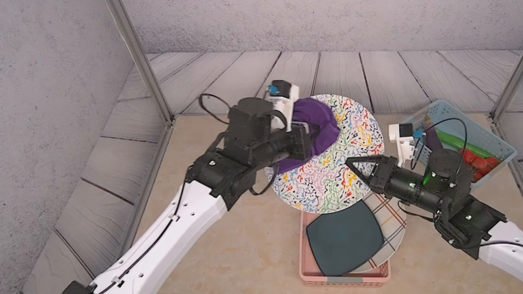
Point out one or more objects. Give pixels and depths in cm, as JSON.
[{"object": "purple eggplant", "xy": [431, 139], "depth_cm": 114.2}]
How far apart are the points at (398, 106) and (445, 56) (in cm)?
23.6
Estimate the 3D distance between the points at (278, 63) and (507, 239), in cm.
82.1
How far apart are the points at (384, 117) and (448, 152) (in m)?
0.701
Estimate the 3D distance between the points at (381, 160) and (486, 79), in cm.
72.0
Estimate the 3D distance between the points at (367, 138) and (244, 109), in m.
0.276
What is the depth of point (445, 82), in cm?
117.3
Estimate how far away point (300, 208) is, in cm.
68.6
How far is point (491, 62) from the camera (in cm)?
111.5
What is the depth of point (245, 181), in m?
0.522
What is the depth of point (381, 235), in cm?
83.5
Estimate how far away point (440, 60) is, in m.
1.103
